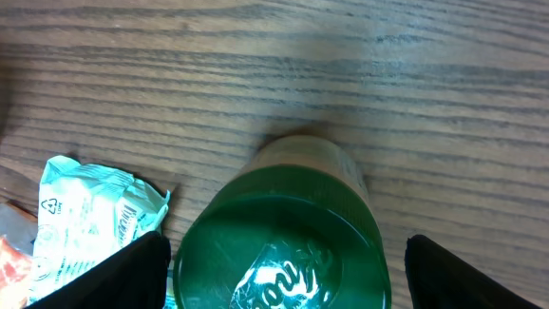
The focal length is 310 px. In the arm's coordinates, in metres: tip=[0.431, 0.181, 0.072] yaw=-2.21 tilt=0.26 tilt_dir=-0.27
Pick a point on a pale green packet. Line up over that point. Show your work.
Pale green packet: at (103, 207)
Where the gripper would land: (293, 249)
Error right in the picture: about -0.109 m
Error up in the picture: about -0.018 m (as if seen from straight overhead; perspective puts the point's pixel above the landing spot)
Picture right, in the arm's axes = (cos(yaw), sin(yaw)) = (cos(-2.21), sin(-2.21)) = (-0.597, -0.803)
Picture up, in the arm's axes = (-sin(yaw), cos(yaw)) = (0.803, -0.597)
Move = error right * picture right + error up * picture up = -0.109 * (-0.597, -0.803) + (-0.018) * (0.803, -0.597) = (0.051, 0.098) m
Target = tip + move = (0.431, 0.181) + (0.051, 0.098) = (0.482, 0.279) m
Distance to move = sqrt(0.051^2 + 0.098^2) = 0.110 m
Lined up already (within 0.02 m)? 0.110 >= 0.02, so no
